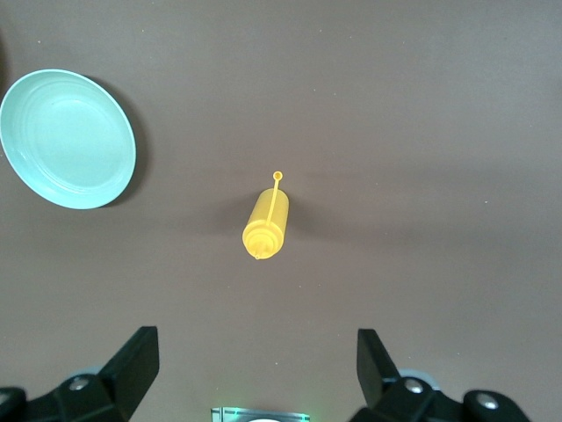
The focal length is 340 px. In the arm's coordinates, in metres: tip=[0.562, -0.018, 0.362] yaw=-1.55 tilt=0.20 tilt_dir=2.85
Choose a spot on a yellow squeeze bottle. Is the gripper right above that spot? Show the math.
Yellow squeeze bottle: pixel (264, 232)
Going straight down, the gripper lands at: (288, 178)
Error right in the picture ≈ -0.021 m
Error up in the picture ≈ -0.029 m
Picture right, in the arm's axes = (cos(yaw), sin(yaw)) = (cos(-1.55), sin(-1.55)) = (0.021, -1.000)
Picture up, in the arm's axes = (-sin(yaw), cos(yaw)) = (1.000, 0.021)
Move = error right × picture right + error up × picture up = -0.021 × (0.021, -1.000) + (-0.029) × (1.000, 0.021) = (-0.029, 0.020) m
New position = tip + move = (0.562, -0.018) + (-0.029, 0.020) = (0.533, 0.002) m
Distance to move = √((-0.029)² + 0.020²) = 0.035 m
Lined up (within 0.02 m)? 0.035 ≥ 0.02, so no
